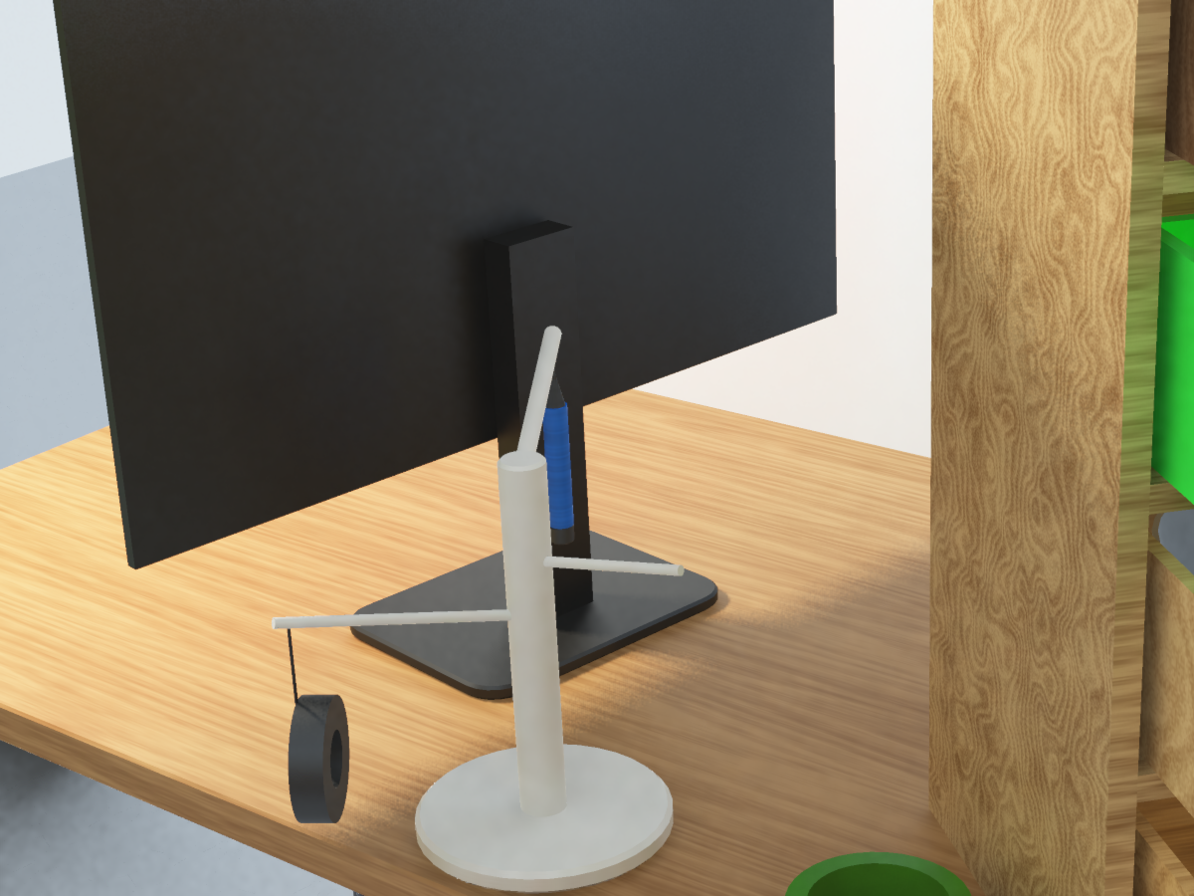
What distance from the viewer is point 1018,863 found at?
4.046 ft

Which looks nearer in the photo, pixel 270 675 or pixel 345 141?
pixel 345 141

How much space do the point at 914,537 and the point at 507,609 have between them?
0.501 meters

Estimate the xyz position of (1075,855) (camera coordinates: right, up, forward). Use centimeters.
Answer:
(23.2, -19.7, 114.7)

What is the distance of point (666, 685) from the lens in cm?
154.1

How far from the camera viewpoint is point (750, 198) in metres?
1.686

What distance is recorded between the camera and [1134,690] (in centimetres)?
107.5

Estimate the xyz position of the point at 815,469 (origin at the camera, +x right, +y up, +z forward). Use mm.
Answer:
(173, -17, 1868)

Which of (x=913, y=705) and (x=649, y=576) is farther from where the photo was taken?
(x=649, y=576)

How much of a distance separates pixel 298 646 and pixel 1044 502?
25.69 inches

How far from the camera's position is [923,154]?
5.880 feet

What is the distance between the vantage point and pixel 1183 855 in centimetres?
129.1

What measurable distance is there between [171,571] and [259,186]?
0.440 metres

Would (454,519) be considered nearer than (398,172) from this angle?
No

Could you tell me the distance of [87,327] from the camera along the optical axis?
4846mm

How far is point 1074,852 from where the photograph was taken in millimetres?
1147

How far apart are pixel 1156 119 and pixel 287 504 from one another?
67.4 centimetres
